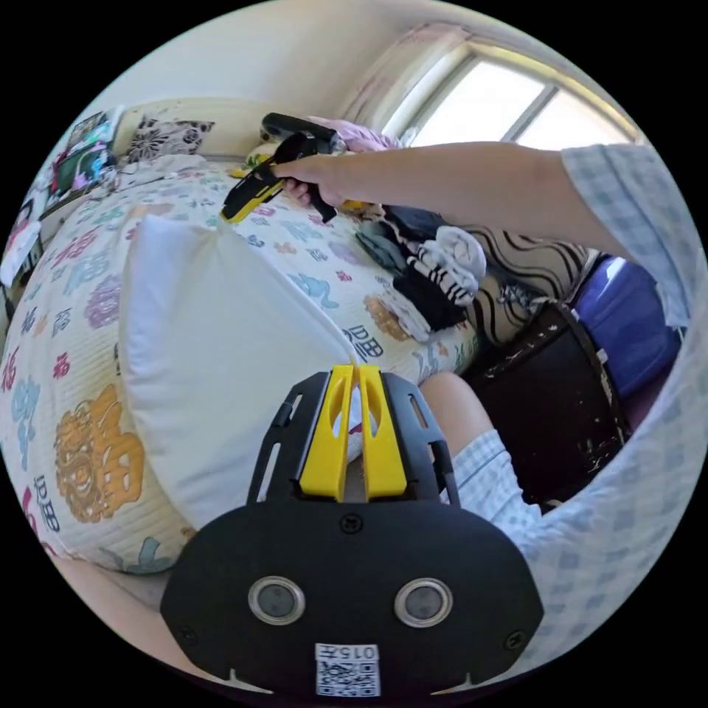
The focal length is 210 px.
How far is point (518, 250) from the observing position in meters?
0.70

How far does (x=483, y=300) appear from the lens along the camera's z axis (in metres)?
0.87

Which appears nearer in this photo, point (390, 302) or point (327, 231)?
point (390, 302)

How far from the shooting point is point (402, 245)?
795mm

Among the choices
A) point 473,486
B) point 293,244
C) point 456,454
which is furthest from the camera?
point 293,244

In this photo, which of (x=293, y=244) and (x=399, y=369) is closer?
(x=399, y=369)

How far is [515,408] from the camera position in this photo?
0.53m

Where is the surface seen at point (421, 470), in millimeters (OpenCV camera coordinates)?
(23, 38, 64)

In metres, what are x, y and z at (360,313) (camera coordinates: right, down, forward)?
(0.011, -0.131, 0.555)

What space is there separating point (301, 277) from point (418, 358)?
393 mm

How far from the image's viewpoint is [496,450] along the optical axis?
0.31m

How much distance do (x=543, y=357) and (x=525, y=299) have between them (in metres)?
0.47

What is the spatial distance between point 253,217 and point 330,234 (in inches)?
12.97

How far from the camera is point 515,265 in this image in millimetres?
742

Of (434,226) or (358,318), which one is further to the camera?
(434,226)

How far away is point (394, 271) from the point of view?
2.728 ft

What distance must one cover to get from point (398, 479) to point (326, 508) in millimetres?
26

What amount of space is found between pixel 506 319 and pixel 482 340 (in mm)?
158

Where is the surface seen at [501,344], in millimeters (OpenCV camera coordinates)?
(702, -83, 855)

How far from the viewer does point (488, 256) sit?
0.81 metres

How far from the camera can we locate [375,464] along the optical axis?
6.8 centimetres

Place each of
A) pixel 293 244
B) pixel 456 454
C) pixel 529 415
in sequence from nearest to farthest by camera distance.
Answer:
1. pixel 456 454
2. pixel 529 415
3. pixel 293 244
